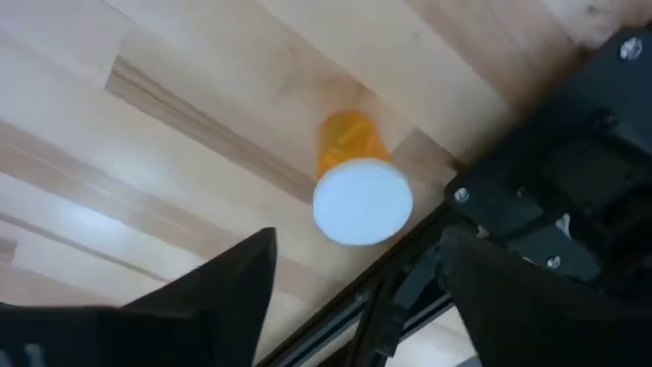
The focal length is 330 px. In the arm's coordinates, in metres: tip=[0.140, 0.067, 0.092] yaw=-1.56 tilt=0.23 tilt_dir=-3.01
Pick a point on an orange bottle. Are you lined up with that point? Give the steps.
Orange bottle: at (356, 175)
Spot straight below the gripper: (351, 174)
Gap right in the picture ≈ 0.002 m
Gap up in the picture ≈ -0.001 m
Picture right, in the arm's axes = (cos(yaw), sin(yaw)) = (cos(-1.56), sin(-1.56)) = (0.011, -1.000)
Picture up, in the arm's axes = (-sin(yaw), cos(yaw)) = (1.000, 0.011)
Move = gap right * picture right + gap up * picture up = 0.002 * (0.011, -1.000) + (-0.001) * (1.000, 0.011) = (-0.001, -0.002) m
New position = tip + move = (0.140, 0.067) + (-0.001, -0.002) = (0.139, 0.065) m
Distance to move = sqrt((-0.001)^2 + (-0.002)^2) = 0.002 m
Lined up (within 0.02 m)? 0.002 < 0.02, so yes
